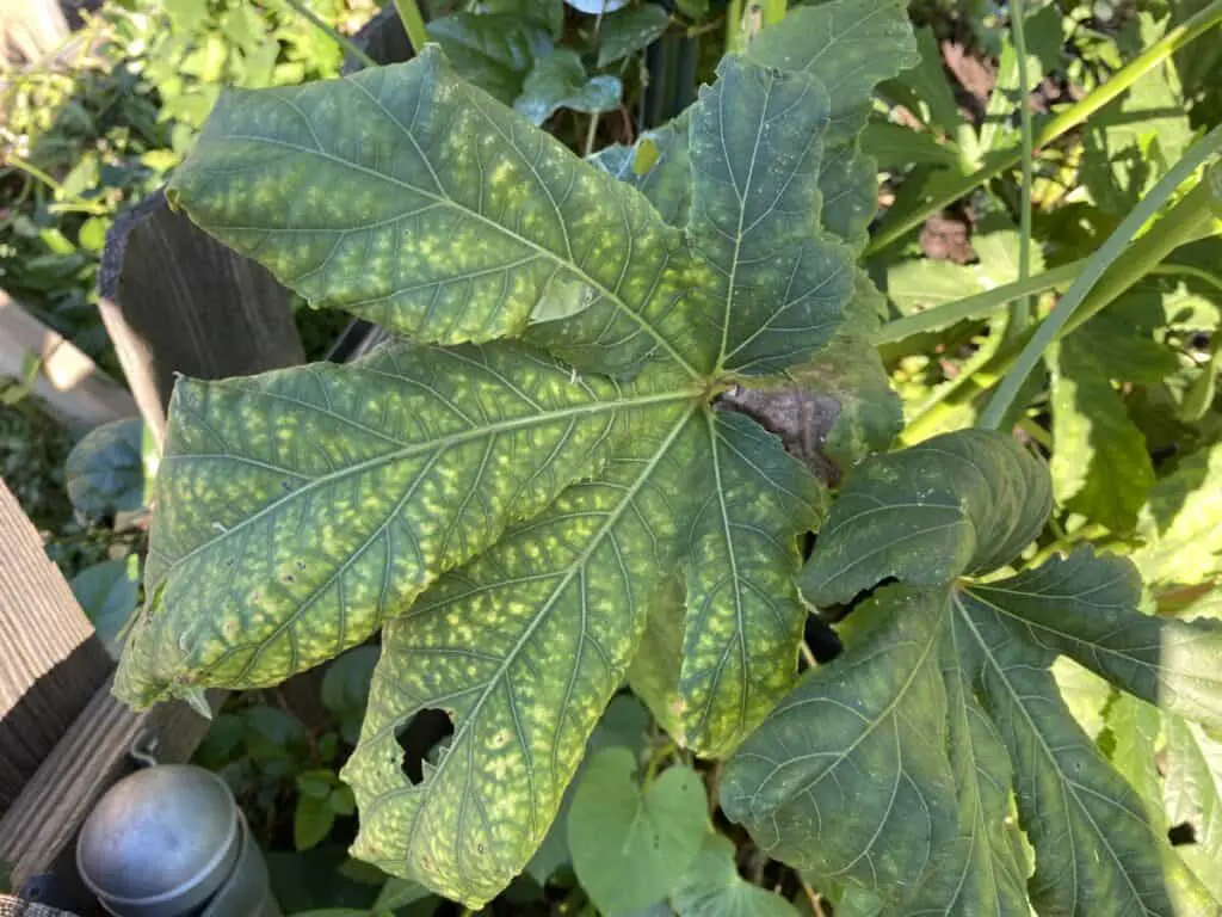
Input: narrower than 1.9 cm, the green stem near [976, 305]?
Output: Yes
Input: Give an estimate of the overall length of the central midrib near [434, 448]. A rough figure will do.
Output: 18 cm
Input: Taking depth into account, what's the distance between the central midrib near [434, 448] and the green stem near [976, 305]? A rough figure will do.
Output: 24 cm
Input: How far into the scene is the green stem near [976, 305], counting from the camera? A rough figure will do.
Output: 53 cm
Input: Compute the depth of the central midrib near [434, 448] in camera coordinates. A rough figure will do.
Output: 43 cm
